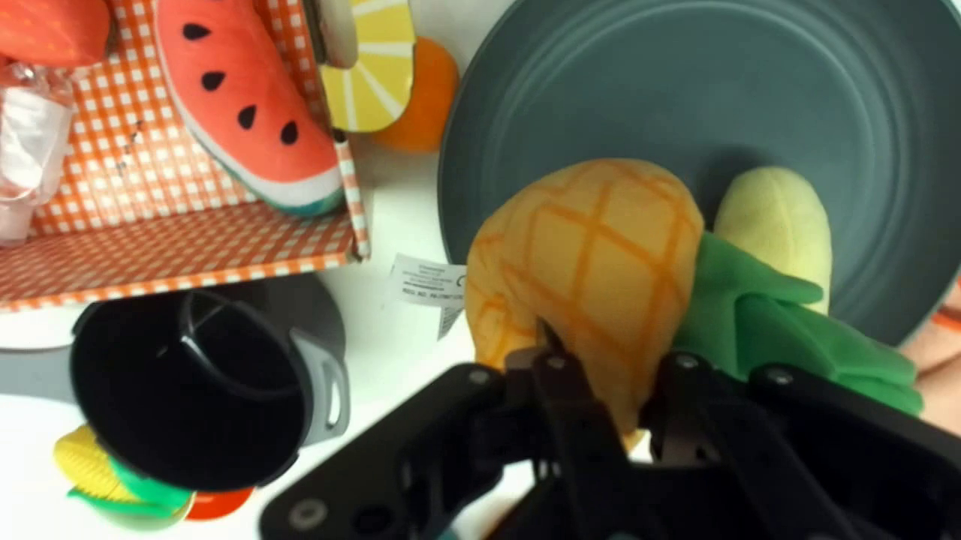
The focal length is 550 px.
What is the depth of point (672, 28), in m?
0.264
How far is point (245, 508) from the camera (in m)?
0.377
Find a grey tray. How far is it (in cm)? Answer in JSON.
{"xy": [718, 87], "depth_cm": 27.4}
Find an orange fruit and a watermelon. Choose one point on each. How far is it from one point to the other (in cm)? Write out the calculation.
Orange fruit: at (411, 136), depth ≈ 25.5 cm
Watermelon: at (245, 113), depth ≈ 23.8 cm
Offset in the image plane ≈ 7.0 cm
Depth offset = 25.5 − 23.8 = 1.7 cm
Straight-line distance = √(offset in the image plane² + depth offset²) = √(7.0² + 1.7²) = 7.2 cm
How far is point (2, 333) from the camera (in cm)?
35.4
